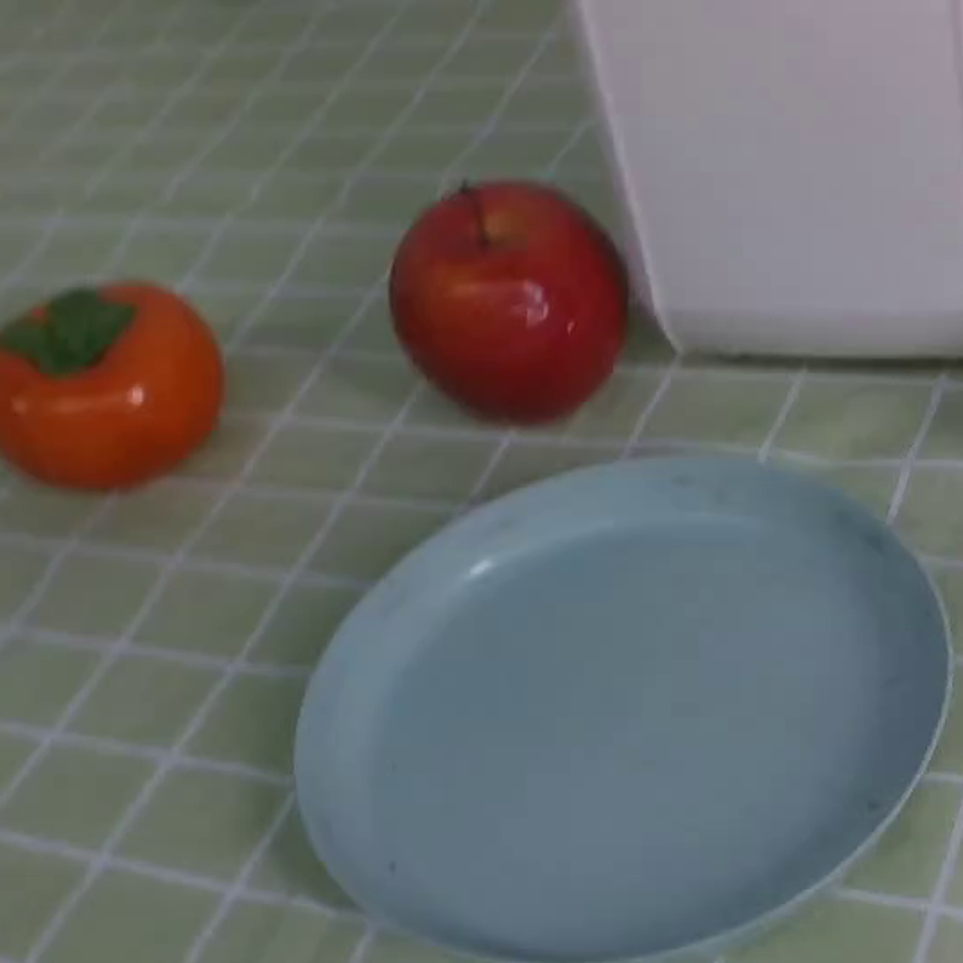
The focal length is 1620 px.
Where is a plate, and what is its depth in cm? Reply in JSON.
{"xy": [628, 718], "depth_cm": 46.2}
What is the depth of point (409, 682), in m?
0.49
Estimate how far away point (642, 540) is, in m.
0.51
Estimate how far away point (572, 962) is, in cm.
40.3
